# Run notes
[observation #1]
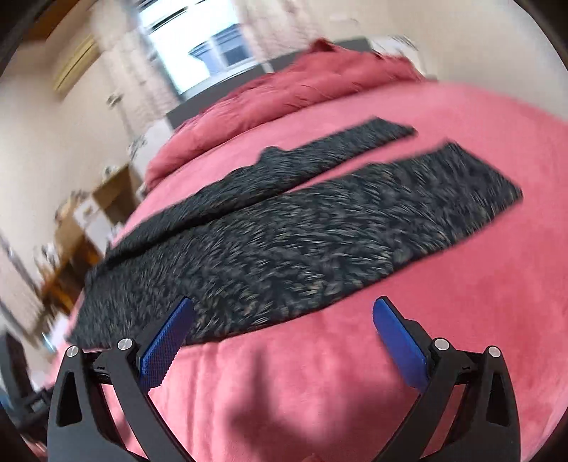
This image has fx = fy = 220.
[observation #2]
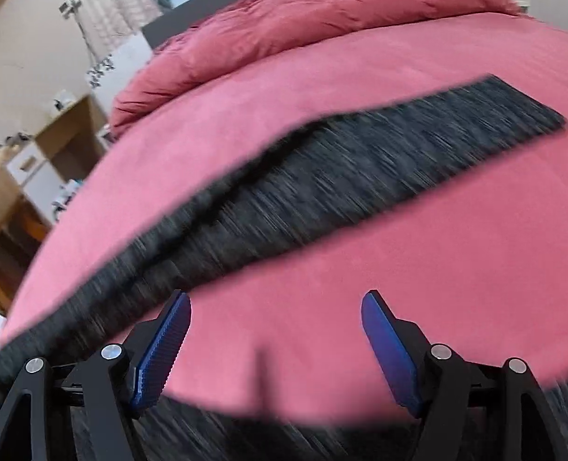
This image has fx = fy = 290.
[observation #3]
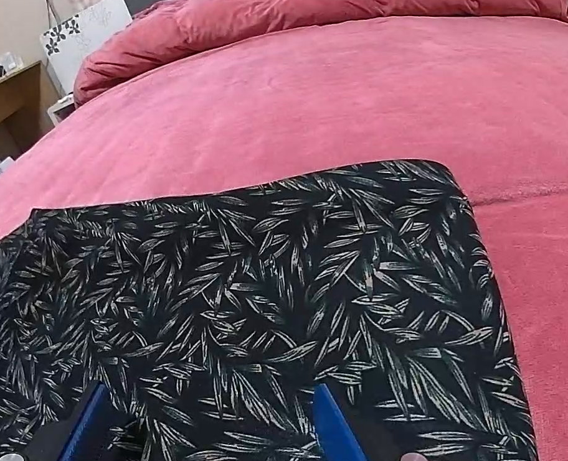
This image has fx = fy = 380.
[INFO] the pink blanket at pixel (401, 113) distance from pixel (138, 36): 106.3 cm.
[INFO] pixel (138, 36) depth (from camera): 108.3 cm.
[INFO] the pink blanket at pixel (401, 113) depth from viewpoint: 34.9 cm.
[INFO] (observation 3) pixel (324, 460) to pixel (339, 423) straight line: 2.2 cm.
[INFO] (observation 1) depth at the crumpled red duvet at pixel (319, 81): 100.7 cm.
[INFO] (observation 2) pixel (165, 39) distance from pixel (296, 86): 157.1 cm.
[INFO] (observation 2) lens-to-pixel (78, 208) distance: 55.1 cm.
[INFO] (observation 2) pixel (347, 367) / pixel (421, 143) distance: 21.4 cm.
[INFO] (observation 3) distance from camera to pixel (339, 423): 9.0 cm.
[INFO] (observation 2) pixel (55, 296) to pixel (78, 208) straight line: 30.0 cm.
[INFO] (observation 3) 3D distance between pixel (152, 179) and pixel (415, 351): 28.8 cm.
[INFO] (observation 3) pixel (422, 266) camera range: 15.5 cm.
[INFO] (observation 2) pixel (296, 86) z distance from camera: 51.9 cm.
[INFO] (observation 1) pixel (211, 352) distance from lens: 19.1 cm.
